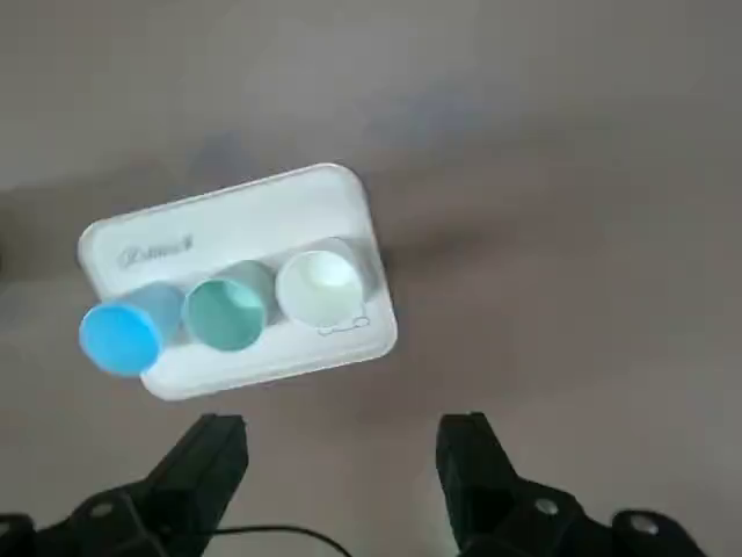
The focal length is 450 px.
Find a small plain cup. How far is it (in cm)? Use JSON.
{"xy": [320, 289], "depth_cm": 49.1}
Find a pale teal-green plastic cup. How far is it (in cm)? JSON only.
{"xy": [227, 310], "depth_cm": 47.5}
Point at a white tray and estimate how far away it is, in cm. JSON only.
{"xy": [176, 243], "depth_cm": 47.6}
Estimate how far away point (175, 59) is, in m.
0.415
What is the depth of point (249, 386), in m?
0.538
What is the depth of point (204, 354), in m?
0.521
